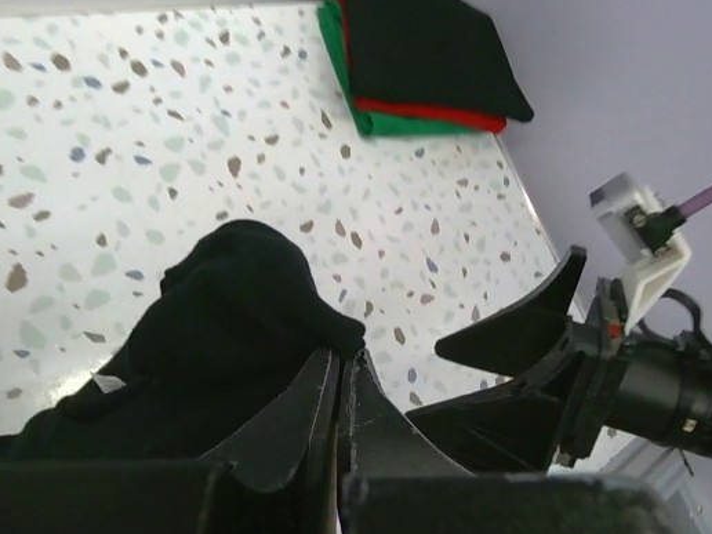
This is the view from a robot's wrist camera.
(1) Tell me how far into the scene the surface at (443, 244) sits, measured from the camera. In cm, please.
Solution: Approximately 67.5 centimeters.
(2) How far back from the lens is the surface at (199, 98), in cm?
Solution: Roughly 58.3 centimeters.
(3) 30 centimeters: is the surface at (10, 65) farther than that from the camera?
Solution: yes
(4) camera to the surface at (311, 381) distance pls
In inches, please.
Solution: Roughly 4.5 inches.
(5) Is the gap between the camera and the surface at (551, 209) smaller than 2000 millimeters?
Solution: yes
